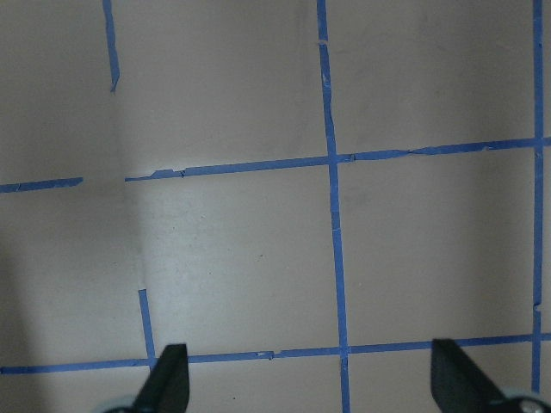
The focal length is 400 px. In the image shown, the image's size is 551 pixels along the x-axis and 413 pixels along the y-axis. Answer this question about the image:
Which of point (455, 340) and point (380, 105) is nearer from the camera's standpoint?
point (380, 105)

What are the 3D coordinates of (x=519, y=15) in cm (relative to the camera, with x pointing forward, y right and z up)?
(44.3, 27.0, 21.4)

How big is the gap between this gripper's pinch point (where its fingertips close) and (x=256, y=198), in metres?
0.331

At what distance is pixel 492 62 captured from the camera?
1.480 feet

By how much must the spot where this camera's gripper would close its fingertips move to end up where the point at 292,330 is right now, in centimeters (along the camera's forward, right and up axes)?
(34.3, 0.7, -9.9)

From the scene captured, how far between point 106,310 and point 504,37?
1.886ft

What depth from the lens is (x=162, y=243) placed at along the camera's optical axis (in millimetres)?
494

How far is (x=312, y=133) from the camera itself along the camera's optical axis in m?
0.469

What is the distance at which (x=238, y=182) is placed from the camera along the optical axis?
1.576 feet

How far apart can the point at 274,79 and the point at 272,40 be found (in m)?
0.044

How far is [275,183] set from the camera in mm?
479

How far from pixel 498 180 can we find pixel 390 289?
180 millimetres

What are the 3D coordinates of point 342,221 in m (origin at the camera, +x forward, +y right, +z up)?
(0.482, 0.078, -0.018)

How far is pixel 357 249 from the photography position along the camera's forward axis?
0.486 meters

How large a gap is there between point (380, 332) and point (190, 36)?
0.421 meters

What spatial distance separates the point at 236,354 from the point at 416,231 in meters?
0.272

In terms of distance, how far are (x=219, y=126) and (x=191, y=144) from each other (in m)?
0.039

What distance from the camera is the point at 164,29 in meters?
0.459

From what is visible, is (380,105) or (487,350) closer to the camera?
(380,105)

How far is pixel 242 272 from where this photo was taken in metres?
0.495

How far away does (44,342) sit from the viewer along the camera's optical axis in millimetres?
517

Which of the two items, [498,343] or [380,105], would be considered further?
[498,343]

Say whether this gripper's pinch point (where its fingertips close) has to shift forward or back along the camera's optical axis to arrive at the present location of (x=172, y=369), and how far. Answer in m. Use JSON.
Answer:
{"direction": "back", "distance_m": 0.034}

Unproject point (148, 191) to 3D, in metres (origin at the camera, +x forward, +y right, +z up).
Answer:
(0.485, -0.156, 0.018)

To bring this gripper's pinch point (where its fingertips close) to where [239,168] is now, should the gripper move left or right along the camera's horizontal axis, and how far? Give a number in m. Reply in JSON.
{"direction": "left", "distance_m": 0.057}
